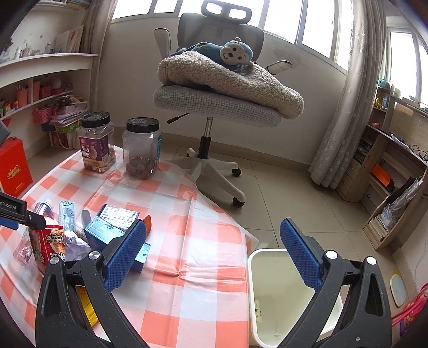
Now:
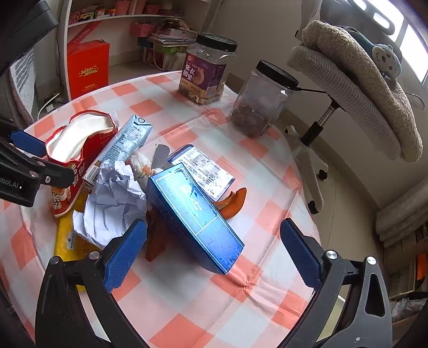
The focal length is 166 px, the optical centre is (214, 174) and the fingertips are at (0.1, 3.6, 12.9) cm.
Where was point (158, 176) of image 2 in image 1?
[87, 227]
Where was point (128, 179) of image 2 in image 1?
[75, 238]
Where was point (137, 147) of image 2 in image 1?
[74, 219]
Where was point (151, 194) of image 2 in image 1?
[90, 241]
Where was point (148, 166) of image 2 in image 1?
[84, 228]
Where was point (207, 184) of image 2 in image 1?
[122, 223]
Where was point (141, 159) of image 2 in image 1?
[78, 225]
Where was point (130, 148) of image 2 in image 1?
[70, 221]
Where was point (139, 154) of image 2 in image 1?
[76, 223]
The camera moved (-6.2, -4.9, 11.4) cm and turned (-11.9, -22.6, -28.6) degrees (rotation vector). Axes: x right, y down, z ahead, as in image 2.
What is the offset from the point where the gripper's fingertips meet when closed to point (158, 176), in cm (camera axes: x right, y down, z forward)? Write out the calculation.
Match in image 1: (87, 227)
Lens distortion: too large to triangulate
Depth ≈ 14.2 cm
Right of the camera ≈ -5.0 cm
Down from the camera ≈ 0.1 cm
Offset = (right, down, depth) − fingertips = (-5.0, 0.1, 14.2) − (0.1, 3.6, 12.9) = (-5.1, -3.5, 1.3) cm
Between the fingers? no
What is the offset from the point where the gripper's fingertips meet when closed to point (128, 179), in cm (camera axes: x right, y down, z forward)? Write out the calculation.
Match in image 1: (75, 238)
Lens distortion: too large to triangulate
Depth ≈ 12.7 cm
Right of the camera ≈ -7.2 cm
Down from the camera ≈ 0.4 cm
Offset = (right, down, depth) − fingertips = (-7.2, 0.4, 12.7) − (0.1, 3.6, 12.9) = (-7.3, -3.2, -0.2) cm
Between the fingers? no
